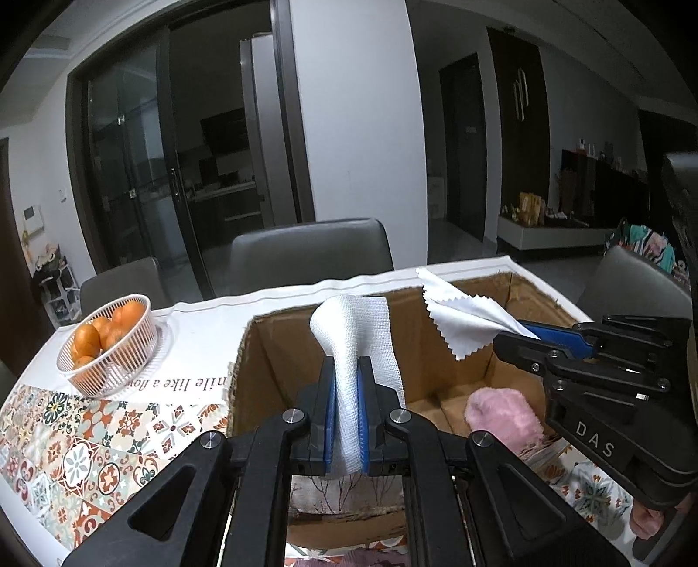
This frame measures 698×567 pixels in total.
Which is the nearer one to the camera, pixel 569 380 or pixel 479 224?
pixel 569 380

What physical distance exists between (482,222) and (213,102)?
351.1cm

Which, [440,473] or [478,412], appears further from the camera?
[478,412]

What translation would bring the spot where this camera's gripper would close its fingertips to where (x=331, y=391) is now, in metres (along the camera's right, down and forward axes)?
(-0.005, -0.001, -0.039)

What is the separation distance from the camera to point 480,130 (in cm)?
209.6

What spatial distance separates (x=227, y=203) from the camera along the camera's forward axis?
290.2 centimetres

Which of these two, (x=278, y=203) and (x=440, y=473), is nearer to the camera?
(x=440, y=473)

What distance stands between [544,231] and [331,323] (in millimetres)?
2463

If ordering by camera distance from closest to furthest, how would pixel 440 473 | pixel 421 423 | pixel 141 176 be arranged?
pixel 440 473
pixel 421 423
pixel 141 176

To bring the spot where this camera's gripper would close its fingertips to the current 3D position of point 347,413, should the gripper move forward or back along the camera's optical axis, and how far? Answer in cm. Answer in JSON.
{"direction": "back", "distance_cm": 3.7}

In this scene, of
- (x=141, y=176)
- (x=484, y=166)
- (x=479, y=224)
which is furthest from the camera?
(x=479, y=224)

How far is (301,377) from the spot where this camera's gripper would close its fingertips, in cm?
10.9

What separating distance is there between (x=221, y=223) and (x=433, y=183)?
272.2cm

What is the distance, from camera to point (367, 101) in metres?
1.02

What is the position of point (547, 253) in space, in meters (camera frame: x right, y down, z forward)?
(1.928, -0.415, 2.011)

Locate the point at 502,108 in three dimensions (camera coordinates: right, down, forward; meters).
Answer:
(1.377, -1.652, 1.625)

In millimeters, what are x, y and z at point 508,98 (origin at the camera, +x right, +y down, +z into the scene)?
(1437, -1754, 1558)

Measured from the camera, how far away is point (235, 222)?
3.00m

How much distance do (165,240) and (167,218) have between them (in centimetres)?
14.8

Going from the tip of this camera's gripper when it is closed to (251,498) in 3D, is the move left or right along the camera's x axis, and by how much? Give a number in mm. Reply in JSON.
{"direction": "left", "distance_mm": 20}

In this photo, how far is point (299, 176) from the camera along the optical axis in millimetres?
1192

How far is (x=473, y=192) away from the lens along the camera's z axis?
102.74 inches

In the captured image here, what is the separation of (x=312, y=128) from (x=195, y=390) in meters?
1.18

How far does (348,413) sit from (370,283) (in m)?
0.45

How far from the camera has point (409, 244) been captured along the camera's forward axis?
141.6 cm

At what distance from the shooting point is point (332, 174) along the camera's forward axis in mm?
1191

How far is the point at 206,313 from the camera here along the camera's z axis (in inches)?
19.68
